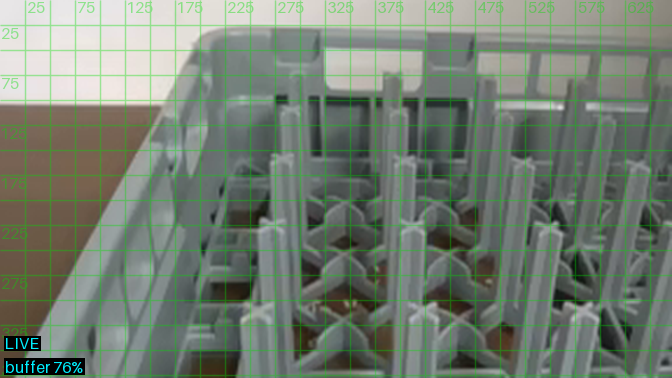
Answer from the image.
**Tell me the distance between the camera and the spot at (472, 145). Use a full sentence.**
The spot at (472, 145) lies at roughly 48.0 cm from the camera.

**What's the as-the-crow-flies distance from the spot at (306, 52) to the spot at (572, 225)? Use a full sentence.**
The spot at (572, 225) lies at a distance from the spot at (306, 52) of about 19.6 cm.

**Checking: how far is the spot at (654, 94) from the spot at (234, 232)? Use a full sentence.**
The distance separating the spot at (654, 94) and the spot at (234, 232) is roughly 28.5 cm.

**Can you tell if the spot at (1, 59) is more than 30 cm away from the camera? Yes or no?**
Yes

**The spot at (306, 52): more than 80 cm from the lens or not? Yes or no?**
No

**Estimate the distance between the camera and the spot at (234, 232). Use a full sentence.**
The distance from the camera to the spot at (234, 232) is 43.4 cm.

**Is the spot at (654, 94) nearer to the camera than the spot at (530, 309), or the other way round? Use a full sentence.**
The nearer to the camera, of the spot at (530, 309) and the spot at (654, 94), is the spot at (530, 309).

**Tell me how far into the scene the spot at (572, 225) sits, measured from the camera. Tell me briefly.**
The camera depth at the spot at (572, 225) is 44.4 cm.

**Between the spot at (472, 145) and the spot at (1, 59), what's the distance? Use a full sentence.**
The real-world distance between the spot at (472, 145) and the spot at (1, 59) is approximately 37.3 cm.

